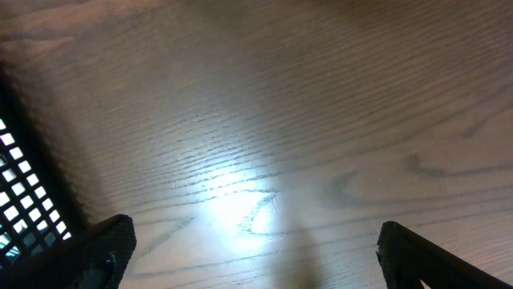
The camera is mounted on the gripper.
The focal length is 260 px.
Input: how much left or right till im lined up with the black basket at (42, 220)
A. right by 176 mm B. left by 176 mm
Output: B
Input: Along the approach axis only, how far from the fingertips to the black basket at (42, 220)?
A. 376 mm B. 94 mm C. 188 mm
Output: B
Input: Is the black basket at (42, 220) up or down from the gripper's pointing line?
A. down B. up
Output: A
